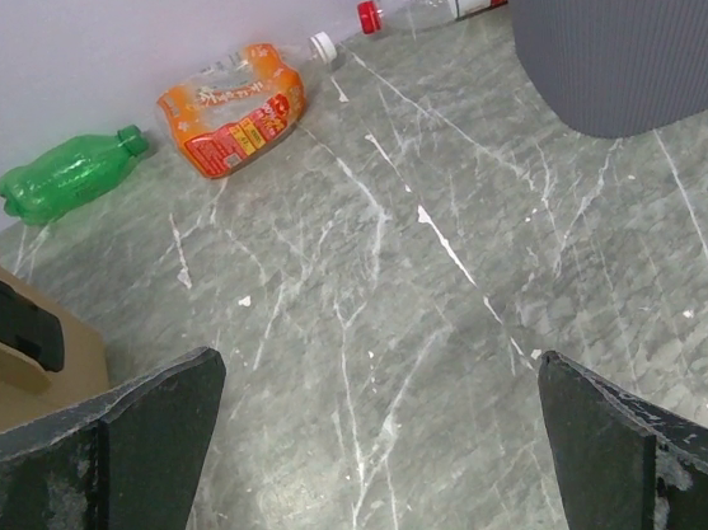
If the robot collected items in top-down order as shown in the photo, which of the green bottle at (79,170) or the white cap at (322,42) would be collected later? the green bottle
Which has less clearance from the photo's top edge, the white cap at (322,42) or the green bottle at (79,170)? the white cap
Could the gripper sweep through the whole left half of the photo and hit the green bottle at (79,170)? yes
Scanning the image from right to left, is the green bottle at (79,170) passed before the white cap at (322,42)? no
